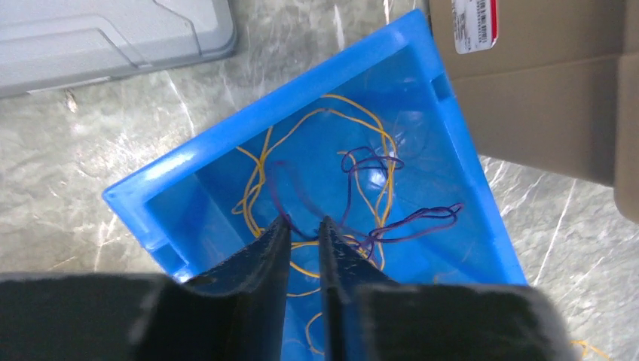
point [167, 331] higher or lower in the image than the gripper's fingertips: lower
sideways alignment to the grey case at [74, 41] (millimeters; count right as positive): -118
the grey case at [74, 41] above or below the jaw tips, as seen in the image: above
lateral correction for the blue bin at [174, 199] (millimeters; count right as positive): -66
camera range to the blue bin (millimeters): 161
